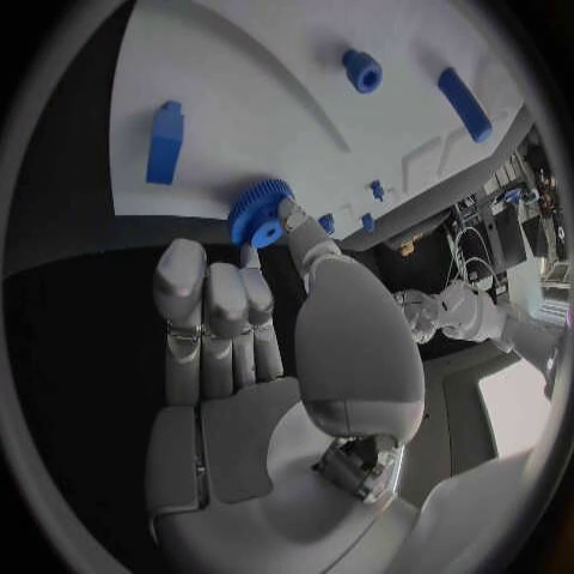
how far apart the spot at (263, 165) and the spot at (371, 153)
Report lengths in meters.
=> 0.098 m.
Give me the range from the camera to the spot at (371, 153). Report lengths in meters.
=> 0.113 m.
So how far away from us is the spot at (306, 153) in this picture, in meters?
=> 0.103 m.
